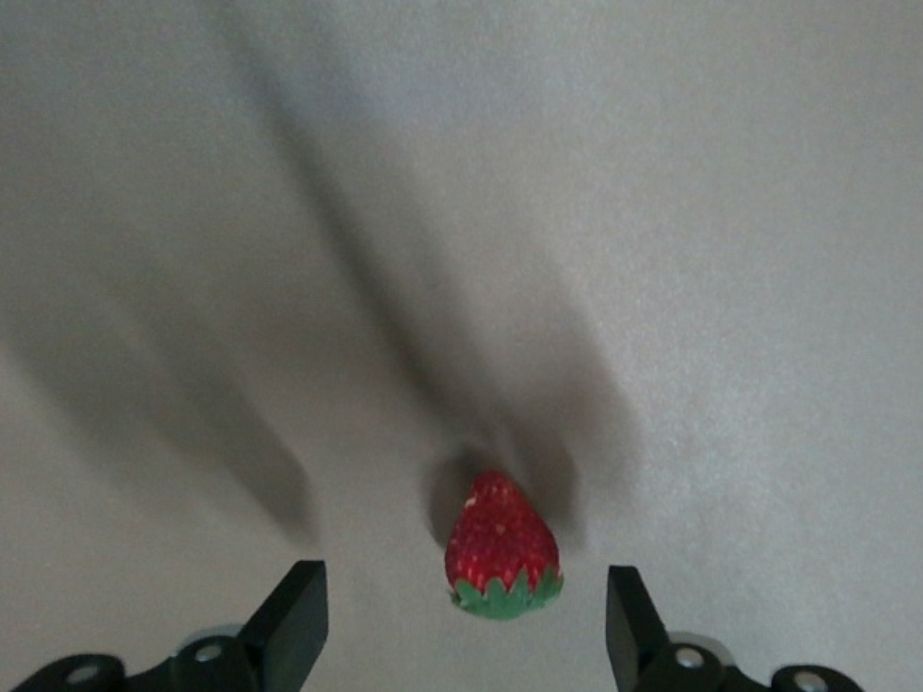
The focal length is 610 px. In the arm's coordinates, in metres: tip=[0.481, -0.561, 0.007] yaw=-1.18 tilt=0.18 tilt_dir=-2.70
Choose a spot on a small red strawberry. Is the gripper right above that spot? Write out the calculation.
Small red strawberry: pixel (502, 545)
Where the gripper would land: (468, 583)
Error right in the picture ≈ 0.009 m
Error up in the picture ≈ 0.025 m
Picture right, in the arm's axes = (cos(yaw), sin(yaw)) = (cos(-1.18), sin(-1.18)) = (0.381, -0.925)
Picture up, in the arm's axes = (-sin(yaw), cos(yaw)) = (0.925, 0.381)
Move = error right · picture right + error up · picture up = 0.009 · (0.381, -0.925) + 0.025 · (0.925, 0.381) = (0.027, 0.001) m
New position = tip + move = (0.481, -0.561) + (0.027, 0.001) = (0.508, -0.560) m
Length of the move = √(0.027² + 0.001²) = 0.027 m
Lined up (within 0.02 m)? 0.027 ≥ 0.02, so no
